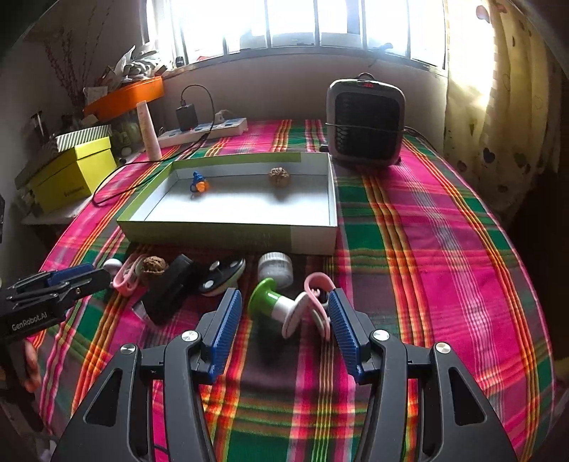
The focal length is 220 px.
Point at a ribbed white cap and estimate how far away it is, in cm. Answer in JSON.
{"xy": [276, 268], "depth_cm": 16.0}
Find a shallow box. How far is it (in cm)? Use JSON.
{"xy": [313, 243], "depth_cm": 18.8}
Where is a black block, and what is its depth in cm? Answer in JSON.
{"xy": [171, 288], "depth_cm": 15.2}
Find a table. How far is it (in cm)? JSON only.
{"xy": [445, 227], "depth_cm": 20.6}
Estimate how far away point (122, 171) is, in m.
0.412
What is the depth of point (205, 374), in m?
0.062
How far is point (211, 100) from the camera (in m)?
0.555
